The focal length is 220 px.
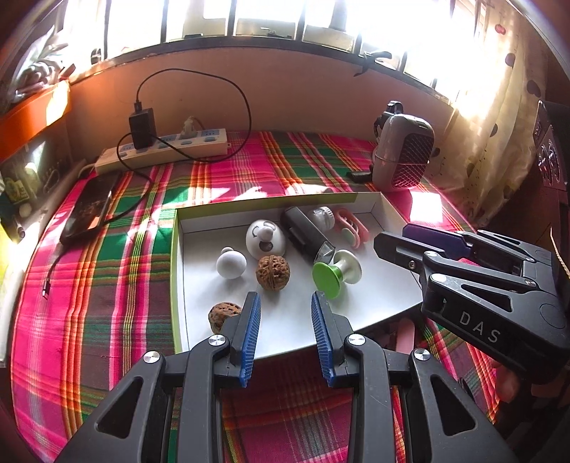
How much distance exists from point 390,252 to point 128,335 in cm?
21.3

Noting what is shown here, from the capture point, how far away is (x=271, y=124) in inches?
17.34

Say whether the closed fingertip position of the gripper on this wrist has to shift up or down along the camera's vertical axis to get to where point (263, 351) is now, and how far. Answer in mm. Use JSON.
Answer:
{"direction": "down", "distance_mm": 48}

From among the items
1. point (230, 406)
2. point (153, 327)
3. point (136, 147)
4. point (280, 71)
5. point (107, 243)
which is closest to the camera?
point (230, 406)

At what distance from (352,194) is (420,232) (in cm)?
11.4

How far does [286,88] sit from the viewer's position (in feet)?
1.254

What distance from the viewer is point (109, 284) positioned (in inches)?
6.36

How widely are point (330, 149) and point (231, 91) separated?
240 mm

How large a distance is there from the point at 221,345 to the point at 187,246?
151 mm

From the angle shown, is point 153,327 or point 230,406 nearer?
point 230,406

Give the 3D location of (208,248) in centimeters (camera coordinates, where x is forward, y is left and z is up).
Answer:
(20.7, 7.5, -0.6)

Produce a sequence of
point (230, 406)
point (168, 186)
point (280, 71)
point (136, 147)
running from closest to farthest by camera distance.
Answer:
point (230, 406) → point (168, 186) → point (136, 147) → point (280, 71)

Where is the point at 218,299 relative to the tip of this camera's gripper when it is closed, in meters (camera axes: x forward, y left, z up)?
(0.043, 0.055, -0.013)

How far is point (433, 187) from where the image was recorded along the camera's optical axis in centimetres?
39.5

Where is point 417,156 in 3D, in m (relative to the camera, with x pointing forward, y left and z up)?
(0.279, -0.207, 0.133)

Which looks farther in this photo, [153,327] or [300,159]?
[300,159]

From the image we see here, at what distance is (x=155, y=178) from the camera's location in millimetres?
283

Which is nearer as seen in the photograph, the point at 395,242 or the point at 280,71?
the point at 395,242

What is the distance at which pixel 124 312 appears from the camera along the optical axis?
150mm

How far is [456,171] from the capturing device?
0.532 meters

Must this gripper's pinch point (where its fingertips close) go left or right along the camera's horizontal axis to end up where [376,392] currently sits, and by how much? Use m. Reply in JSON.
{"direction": "right", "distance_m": 0.028}

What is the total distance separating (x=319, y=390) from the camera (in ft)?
0.442

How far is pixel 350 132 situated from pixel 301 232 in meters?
0.417

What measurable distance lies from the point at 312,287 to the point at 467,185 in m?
0.723

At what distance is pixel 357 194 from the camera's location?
0.805 feet

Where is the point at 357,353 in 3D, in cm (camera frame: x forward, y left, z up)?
(7.1, -2.7, -4.2)

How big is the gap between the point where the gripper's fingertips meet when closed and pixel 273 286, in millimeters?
45
